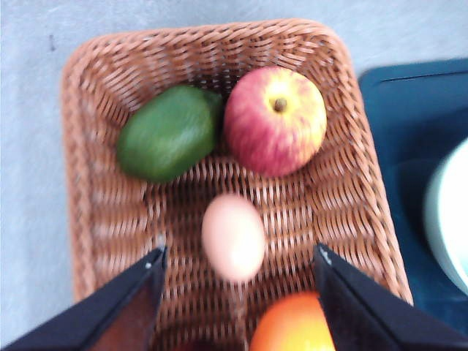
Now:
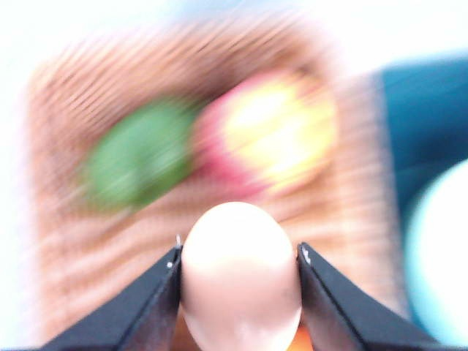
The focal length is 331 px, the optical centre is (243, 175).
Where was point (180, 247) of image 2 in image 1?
on the gripper
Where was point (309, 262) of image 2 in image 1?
on the gripper
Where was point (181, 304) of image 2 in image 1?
on the gripper
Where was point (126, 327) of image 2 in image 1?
on the gripper
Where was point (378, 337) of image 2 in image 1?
on the gripper
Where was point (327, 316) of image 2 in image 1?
on the gripper
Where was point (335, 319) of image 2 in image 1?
on the gripper
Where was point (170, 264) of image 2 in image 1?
on the gripper
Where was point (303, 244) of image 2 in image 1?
on the gripper
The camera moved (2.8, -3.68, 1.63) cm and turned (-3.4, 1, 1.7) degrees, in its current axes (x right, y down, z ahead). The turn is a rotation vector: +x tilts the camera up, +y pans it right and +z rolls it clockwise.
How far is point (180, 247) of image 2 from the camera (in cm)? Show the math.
Same point in image 1: it moves with the camera, so can't triangulate
Depth ≈ 12.4 cm
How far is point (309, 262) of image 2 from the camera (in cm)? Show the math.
Same point in image 1: it moves with the camera, so can't triangulate
Depth ≈ 10.9 cm
